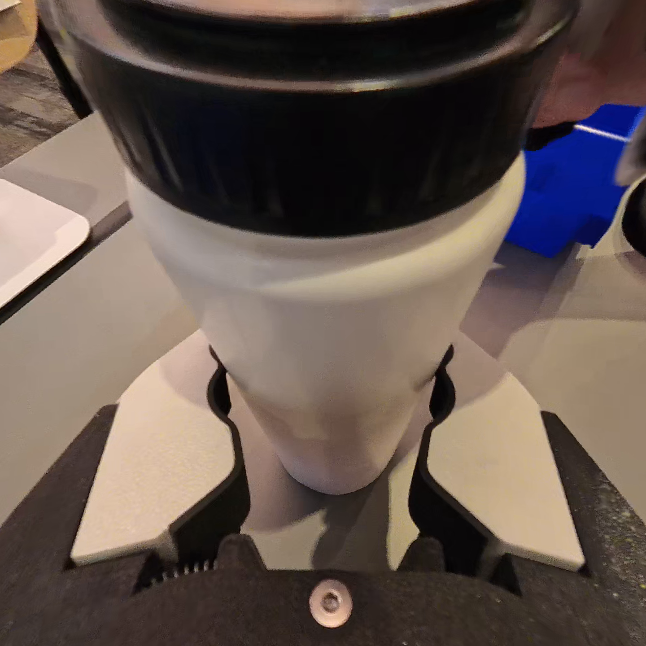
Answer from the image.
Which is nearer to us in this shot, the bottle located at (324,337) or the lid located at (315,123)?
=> the lid
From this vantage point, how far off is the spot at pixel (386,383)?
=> approx. 0.082 metres
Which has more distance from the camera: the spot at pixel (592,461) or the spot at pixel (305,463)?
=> the spot at pixel (305,463)
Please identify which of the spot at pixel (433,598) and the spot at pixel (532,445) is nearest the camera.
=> the spot at pixel (433,598)
